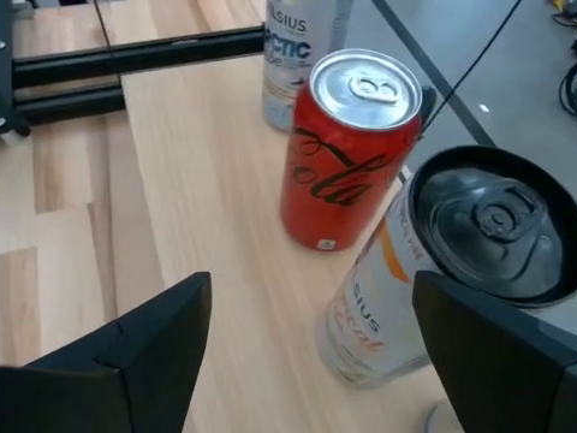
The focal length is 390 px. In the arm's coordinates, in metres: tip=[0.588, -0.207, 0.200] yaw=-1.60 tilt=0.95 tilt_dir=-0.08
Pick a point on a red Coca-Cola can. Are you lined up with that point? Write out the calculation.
Red Coca-Cola can: pixel (350, 143)
Where the gripper would land if lowered straight down: (280, 386)
Gap right in the picture ≈ 0.024 m
Gap up in the picture ≈ 0.083 m
Picture right, in the arm's axes = (cos(yaw), sin(yaw)) = (cos(-1.60), sin(-1.60)) = (-0.029, -1.000)
Picture up, in the arm's axes = (-sin(yaw), cos(yaw)) = (1.000, -0.029)
Move = gap right * picture right + gap up * picture up = 0.024 * (-0.029, -1.000) + 0.083 * (1.000, -0.029) = (0.082, -0.026) m
New position = tip + move = (0.588, -0.207) + (0.082, -0.026) = (0.670, -0.233) m
Length of the move = sqrt(0.082^2 + (-0.026)^2) = 0.086 m
Lined up (within 0.02 m)? 0.086 >= 0.02, so no
